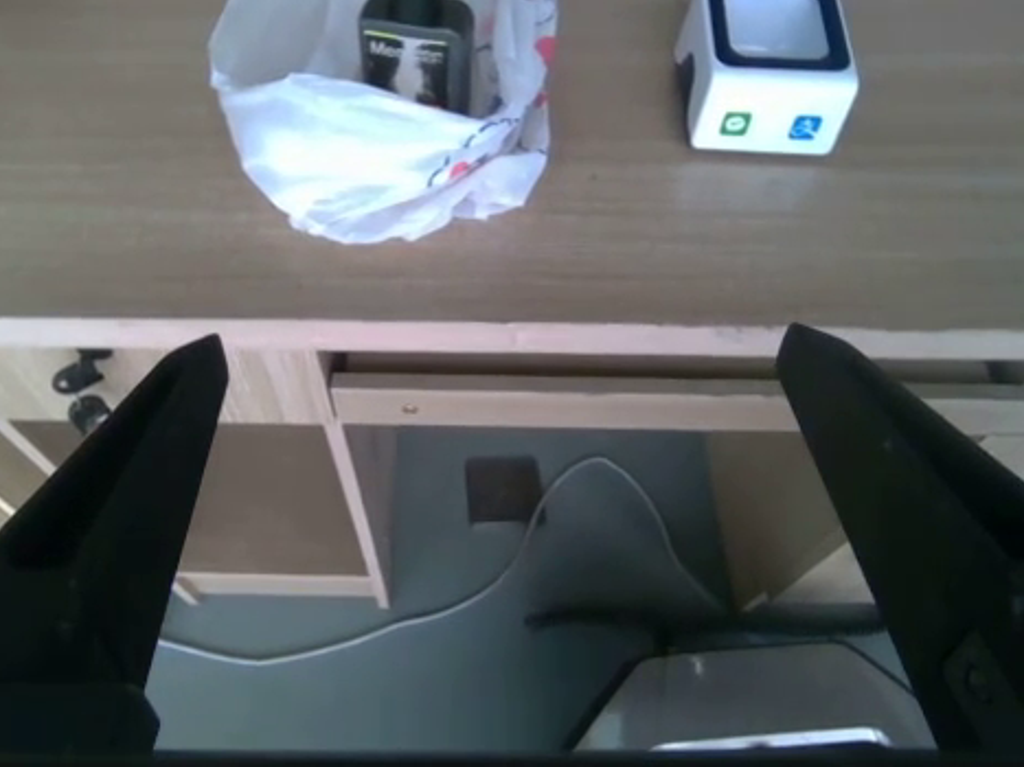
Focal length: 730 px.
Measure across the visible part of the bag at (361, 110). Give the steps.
Real size ≈ 19.7 cm
Edge pixels: (224, 110), (547, 110)
Apparent size = 547 − 224 = 323 px
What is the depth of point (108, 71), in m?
0.54
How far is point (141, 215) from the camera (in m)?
0.45
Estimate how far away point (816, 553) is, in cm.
77.9
